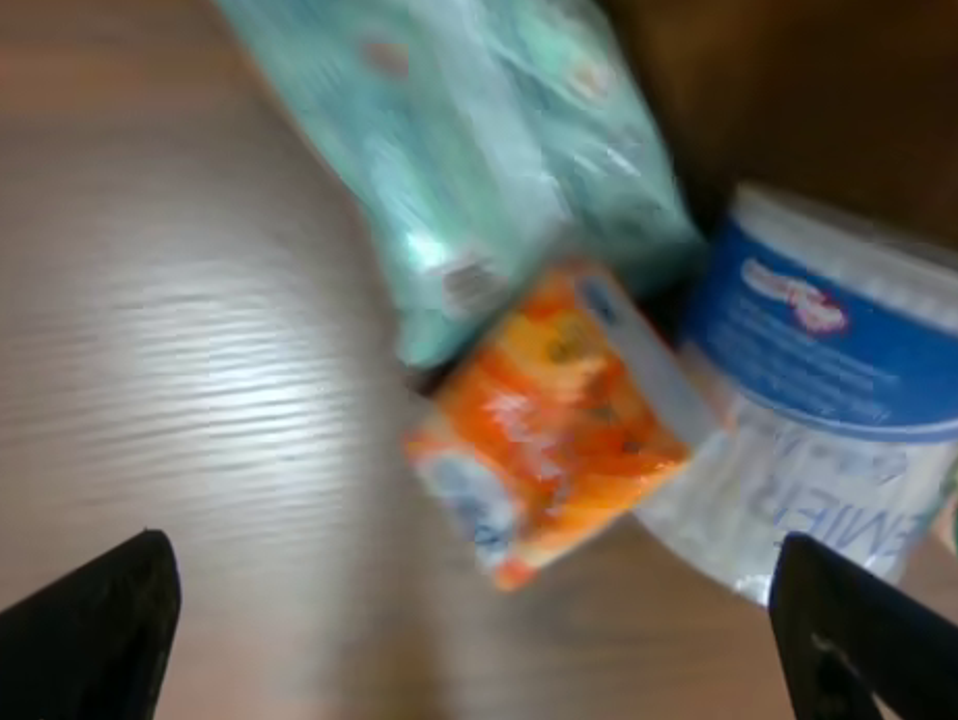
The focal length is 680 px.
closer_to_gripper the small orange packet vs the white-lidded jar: the small orange packet
